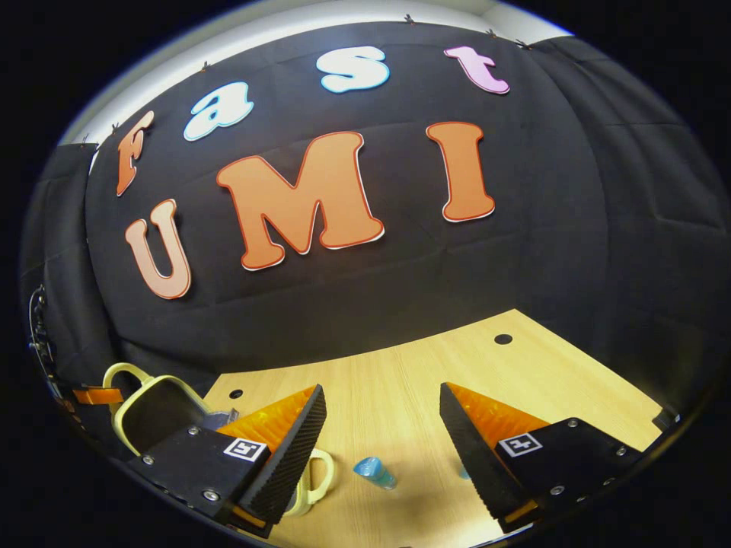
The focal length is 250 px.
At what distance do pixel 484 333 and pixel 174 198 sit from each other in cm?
100.8

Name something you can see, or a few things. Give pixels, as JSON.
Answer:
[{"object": "raised lid", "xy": [153, 411]}, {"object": "bottle", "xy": [374, 470]}]

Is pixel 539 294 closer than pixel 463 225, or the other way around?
pixel 463 225

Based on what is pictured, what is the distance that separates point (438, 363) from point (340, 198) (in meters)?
0.537

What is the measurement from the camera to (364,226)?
57.4 centimetres

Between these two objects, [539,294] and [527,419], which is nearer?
[527,419]

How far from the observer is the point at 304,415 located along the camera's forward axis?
104mm

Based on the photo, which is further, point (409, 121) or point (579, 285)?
point (579, 285)

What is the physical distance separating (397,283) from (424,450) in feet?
1.530

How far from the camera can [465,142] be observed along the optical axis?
510 mm

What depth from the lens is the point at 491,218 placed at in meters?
0.598

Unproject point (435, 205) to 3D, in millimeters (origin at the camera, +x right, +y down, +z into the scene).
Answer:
(176, -195, 573)

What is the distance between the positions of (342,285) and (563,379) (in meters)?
0.621

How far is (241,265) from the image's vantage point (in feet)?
1.902

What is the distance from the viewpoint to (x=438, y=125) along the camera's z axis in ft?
1.608

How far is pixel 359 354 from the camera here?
73.0cm

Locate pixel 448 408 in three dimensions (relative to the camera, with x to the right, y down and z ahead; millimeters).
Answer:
(52, 96, 125)

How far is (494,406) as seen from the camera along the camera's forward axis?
98 mm
